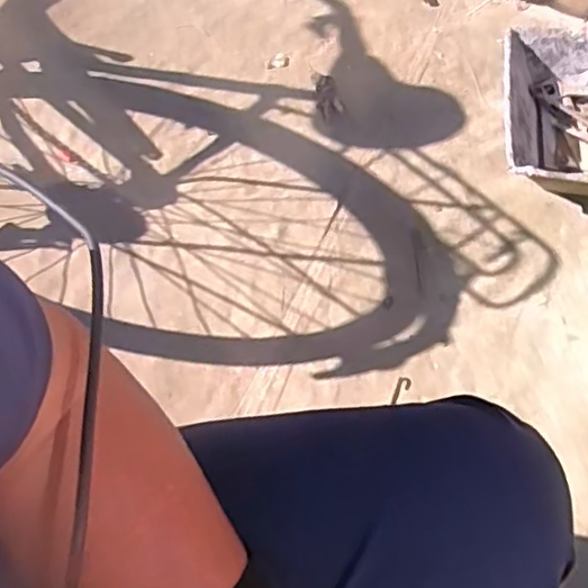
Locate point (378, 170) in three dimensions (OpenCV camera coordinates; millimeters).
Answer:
(137, -204, 1020)

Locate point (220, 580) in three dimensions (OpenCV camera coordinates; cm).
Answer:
(-3.1, 12.2, 31.9)

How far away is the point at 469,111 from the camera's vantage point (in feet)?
3.48

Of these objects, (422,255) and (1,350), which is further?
(422,255)

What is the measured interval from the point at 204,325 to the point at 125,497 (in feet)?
2.07

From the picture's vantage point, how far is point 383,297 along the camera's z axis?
0.94m

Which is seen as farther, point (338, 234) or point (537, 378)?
point (338, 234)

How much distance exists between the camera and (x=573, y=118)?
3.367 ft

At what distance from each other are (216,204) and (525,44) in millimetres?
573

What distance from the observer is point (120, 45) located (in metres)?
1.15

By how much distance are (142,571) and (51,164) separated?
895 millimetres

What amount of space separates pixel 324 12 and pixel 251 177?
393 millimetres

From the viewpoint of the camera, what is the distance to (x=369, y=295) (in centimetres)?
94.4

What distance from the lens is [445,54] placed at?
3.617 ft

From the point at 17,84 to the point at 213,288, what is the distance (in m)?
0.56

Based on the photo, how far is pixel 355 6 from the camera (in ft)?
3.83

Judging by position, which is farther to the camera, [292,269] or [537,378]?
[292,269]

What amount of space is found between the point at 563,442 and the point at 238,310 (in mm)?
456

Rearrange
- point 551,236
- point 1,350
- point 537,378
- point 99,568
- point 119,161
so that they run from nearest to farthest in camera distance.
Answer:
point 1,350 → point 99,568 → point 537,378 → point 551,236 → point 119,161

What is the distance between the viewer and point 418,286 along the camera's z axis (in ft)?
3.08

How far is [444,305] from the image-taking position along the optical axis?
92.7cm

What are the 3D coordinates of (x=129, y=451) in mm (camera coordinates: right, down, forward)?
(-74, 68, 320)

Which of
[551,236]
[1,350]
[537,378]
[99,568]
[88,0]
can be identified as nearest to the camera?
[1,350]
